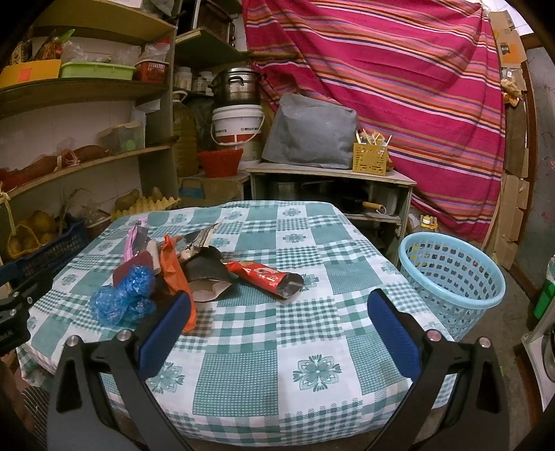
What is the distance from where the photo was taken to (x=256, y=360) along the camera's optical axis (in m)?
0.191

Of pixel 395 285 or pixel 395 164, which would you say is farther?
pixel 395 164

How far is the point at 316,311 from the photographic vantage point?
26.0cm

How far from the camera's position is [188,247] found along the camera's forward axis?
29.6 centimetres

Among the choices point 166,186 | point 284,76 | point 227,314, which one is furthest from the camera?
point 284,76

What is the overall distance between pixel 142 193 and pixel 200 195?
1.289 ft

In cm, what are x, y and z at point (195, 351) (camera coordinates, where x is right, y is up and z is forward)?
(-9.2, -13.9, 19.7)

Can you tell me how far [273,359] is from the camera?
191mm

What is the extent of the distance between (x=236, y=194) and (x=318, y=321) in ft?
2.359

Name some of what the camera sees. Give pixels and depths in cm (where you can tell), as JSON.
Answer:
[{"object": "blue bag", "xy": [121, 295], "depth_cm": 19.7}, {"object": "light blue mesh basket", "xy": [451, 278]}, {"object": "white bucket", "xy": [238, 127], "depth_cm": 104.7}, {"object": "striped pink cloth", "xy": [399, 87], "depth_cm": 90.8}, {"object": "low cabinet", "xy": [330, 187], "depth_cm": 116.3}]

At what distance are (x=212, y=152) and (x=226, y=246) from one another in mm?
677

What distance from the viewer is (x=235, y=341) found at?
8.43 inches

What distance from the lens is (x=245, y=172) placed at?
1038 mm

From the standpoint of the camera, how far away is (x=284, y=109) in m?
0.937

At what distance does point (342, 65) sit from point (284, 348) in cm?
132.8

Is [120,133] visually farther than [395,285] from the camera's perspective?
Yes

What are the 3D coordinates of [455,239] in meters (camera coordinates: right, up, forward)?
(0.418, -0.027, 0.375)

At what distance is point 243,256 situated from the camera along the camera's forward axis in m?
0.385
